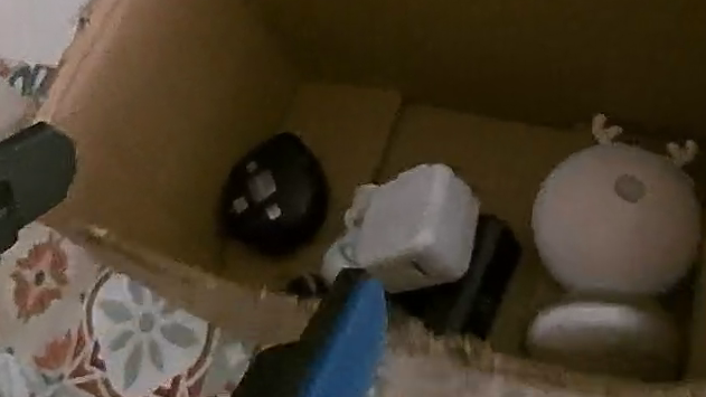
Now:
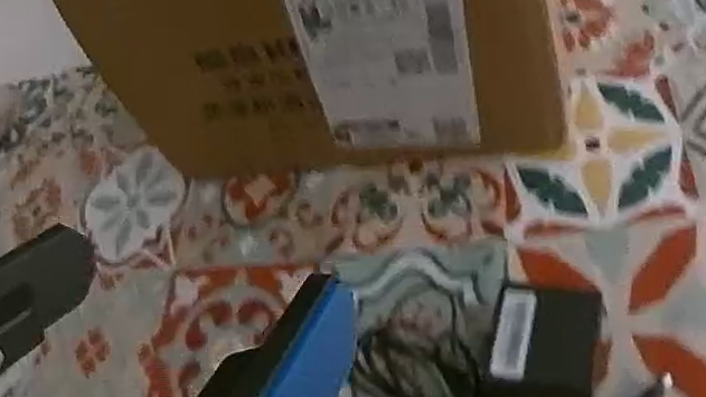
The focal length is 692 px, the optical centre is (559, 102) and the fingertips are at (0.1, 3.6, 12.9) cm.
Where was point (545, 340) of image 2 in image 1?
out of view
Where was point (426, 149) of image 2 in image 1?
[504, 392]
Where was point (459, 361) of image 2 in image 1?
out of view
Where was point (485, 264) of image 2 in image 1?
out of view
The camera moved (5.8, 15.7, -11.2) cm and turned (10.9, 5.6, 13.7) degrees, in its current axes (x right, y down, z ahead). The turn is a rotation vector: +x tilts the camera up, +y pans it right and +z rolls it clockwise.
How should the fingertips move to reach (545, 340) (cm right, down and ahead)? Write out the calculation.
In image 1: out of view, so can't triangulate
Estimated depth ≈ 24.9 cm
Right of the camera ≈ -0.5 cm
Down from the camera ≈ 8.9 cm
Offset = (right, down, depth) - fingertips = (-0.5, 8.9, 24.9) - (0.1, 3.6, 12.9) = (-0.6, 5.3, 12.0) cm
Would closing now pinch that exact spot? no
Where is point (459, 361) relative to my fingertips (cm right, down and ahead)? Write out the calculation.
In image 1: out of view, so can't triangulate
Estimated depth ≈ 25.5 cm
Right of the camera ≈ -3.9 cm
Down from the camera ≈ 10.1 cm
Offset = (right, down, depth) - fingertips = (-3.9, 10.1, 25.5) - (0.1, 3.6, 12.9) = (-4.0, 6.5, 12.6) cm
Would closing now pinch that exact spot? no
